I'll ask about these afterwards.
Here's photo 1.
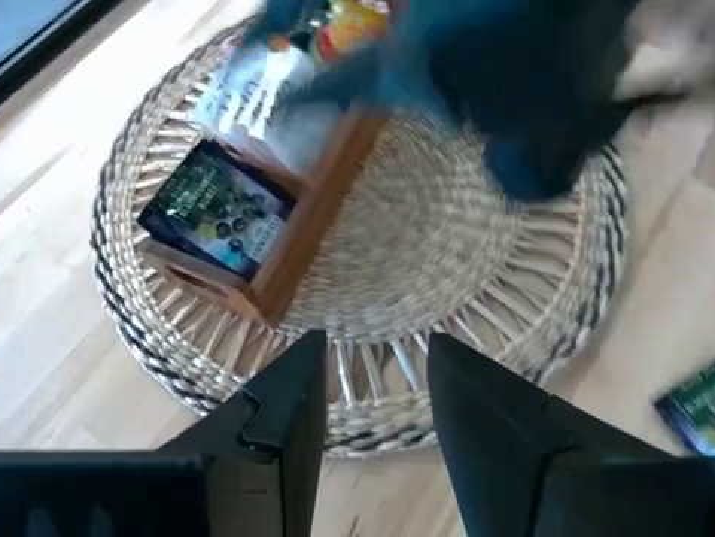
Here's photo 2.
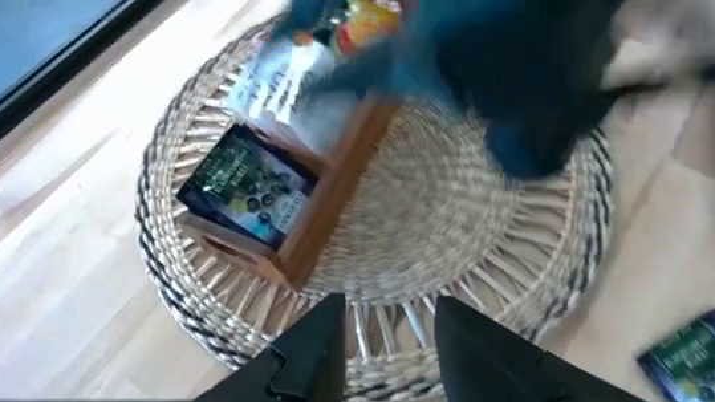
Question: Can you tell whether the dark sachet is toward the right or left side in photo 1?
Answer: left

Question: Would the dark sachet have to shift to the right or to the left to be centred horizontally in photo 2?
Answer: right

